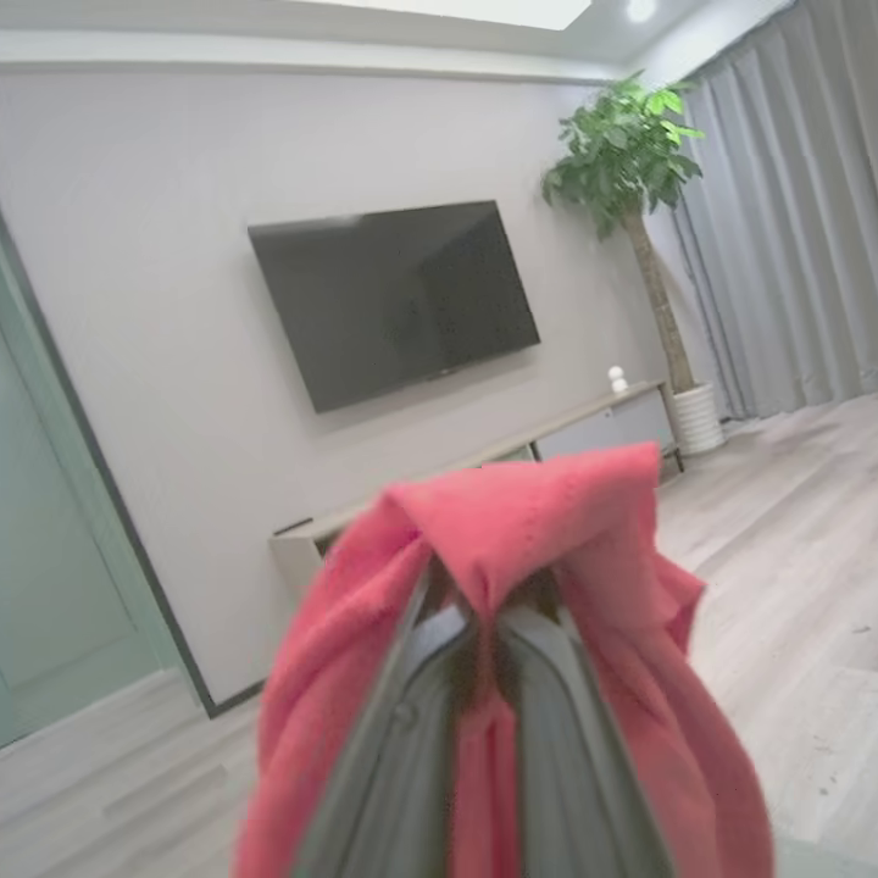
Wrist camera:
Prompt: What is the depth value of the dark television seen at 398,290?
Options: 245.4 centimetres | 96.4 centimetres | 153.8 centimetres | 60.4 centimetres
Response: 245.4 centimetres

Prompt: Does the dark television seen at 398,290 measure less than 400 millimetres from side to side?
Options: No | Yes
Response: No

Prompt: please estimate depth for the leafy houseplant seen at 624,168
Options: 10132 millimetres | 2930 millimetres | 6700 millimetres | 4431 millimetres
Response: 2930 millimetres

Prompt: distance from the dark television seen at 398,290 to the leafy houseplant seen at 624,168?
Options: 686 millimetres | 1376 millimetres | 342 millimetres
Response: 1376 millimetres

